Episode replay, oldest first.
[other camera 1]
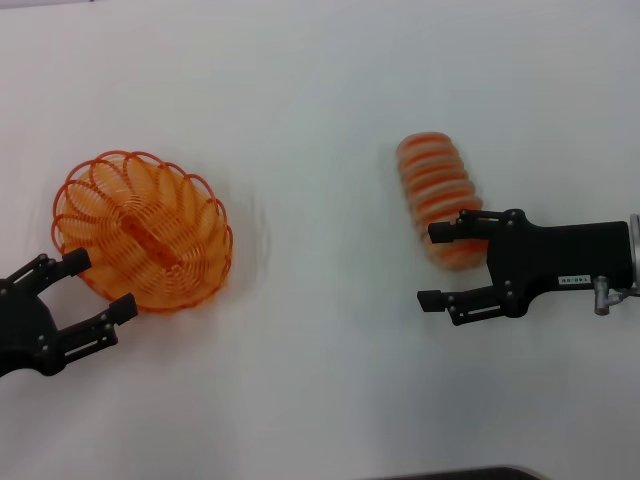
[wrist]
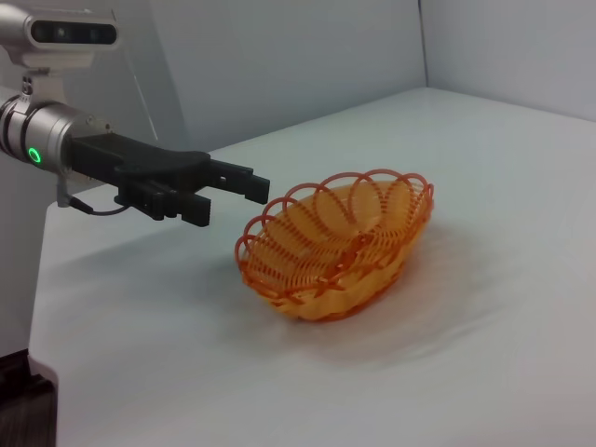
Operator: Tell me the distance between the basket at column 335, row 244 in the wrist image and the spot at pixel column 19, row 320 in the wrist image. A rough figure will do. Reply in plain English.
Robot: Straight-line distance, the basket at column 335, row 244 in the wrist image to the spot at pixel column 19, row 320 in the wrist image: 93 centimetres.
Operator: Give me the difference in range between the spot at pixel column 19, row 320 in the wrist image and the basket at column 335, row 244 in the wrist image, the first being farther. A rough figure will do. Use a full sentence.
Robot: The extra depth of the spot at pixel column 19, row 320 in the wrist image over the basket at column 335, row 244 in the wrist image is 69 centimetres.
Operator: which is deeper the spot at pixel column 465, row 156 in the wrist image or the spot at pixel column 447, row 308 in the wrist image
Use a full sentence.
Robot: Measured from the camera, the farther of the spot at pixel column 465, row 156 in the wrist image and the spot at pixel column 447, row 308 in the wrist image is the spot at pixel column 465, row 156 in the wrist image.
